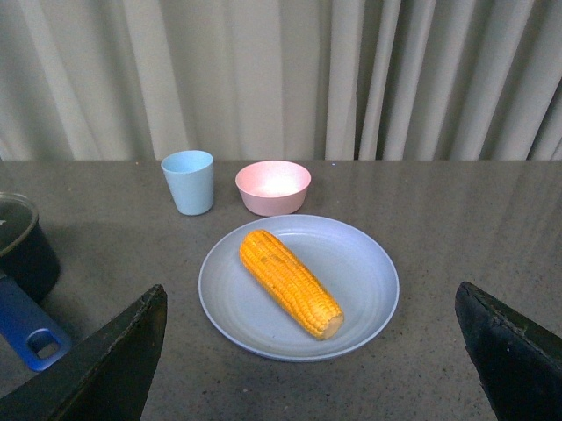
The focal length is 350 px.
- Please give distance of pixel [198, 397] from pixel [328, 92]. In centimeters, please. Tell me briefly.
- Pixel [198, 397] and pixel [328, 92] are 53.7 centimetres apart.
- Please give distance of pixel [240, 387] from pixel [430, 264]. In centimeters, please. Tell me briefly.
- Pixel [240, 387] and pixel [430, 264] are 28.6 centimetres apart.
- Please give distance of pixel [156, 344] from pixel [414, 303]. In centimeters, please. Tell me briefly.
- Pixel [156, 344] and pixel [414, 303] are 36.7 centimetres apart.
- How far is pixel [384, 98] from where the picture was taken? In centimeters, please. Tell me briefly.
- The depth of pixel [384, 98] is 65.9 centimetres.
- Distance from camera: which is greater, pixel [240, 387] or pixel [430, 264]? Answer in a sentence.
- Between pixel [240, 387] and pixel [430, 264], the one lying at greater depth is pixel [430, 264].
- Estimate the distance from the camera to pixel [328, 92]. In centimeters, please. Tell me briefly.
- The distance from the camera to pixel [328, 92] is 64.3 centimetres.
- Which is closer to the camera if you compare pixel [414, 303] and pixel [198, 397]? Tell me briefly.
- Depth-wise, of pixel [414, 303] and pixel [198, 397], the nearer is pixel [198, 397].
